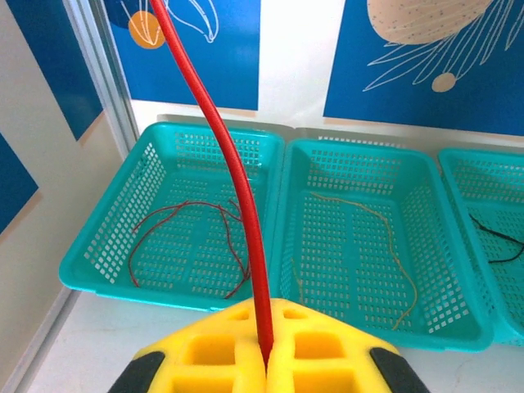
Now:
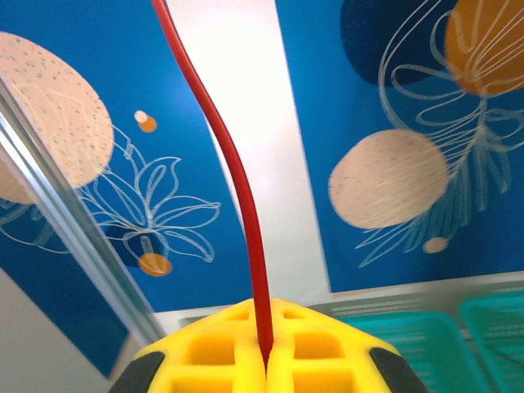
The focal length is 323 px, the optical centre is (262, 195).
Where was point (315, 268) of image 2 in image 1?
[319, 81]
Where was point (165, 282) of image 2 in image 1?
[152, 60]
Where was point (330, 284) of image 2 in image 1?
[325, 105]
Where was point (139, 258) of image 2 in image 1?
[132, 17]
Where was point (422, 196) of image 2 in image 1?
[460, 13]
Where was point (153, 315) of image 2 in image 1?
[130, 103]
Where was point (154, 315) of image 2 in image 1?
[131, 103]
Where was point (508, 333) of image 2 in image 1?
[468, 189]
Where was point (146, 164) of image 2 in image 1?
out of view
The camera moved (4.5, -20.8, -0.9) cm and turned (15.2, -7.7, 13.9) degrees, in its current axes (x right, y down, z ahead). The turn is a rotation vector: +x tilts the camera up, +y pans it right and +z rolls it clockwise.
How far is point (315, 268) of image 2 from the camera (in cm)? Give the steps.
Same point in image 1: (319, 81)
Lens distortion: small
Without the rotation = (319, 81) rotated by (-15.2, 7.7, -13.9) degrees = (342, 154)
Parallax in y = 154 - 268 = -114 px
Pixels from centre = 154 - 195 = -41 px
Depth = (focal length * move down - pixels from centre * move ahead) / parallax = (323 * (-20.8) - (-41) * (-0.9)) / (-114) = (-6718.4 - 36.9) / (-114) = -6755.3 / (-114) = 59.3 cm
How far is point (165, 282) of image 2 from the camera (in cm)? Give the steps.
Same point in image 1: (152, 60)
Lens distortion: small
Without the rotation = (152, 60) rotated by (-15.2, 7.7, -13.9) degrees = (187, 177)
Parallax in y = 177 - 282 = -105 px
Pixels from centre = 177 - 195 = -18 px
Depth = (focal length * move down - pixels from centre * move ahead) / parallax = (323 * (-20.8) - (-18) * (-0.9)) / (-105) = (-6718.4 - 16.2) / (-105) = -6734.6 / (-105) = 64.1 cm
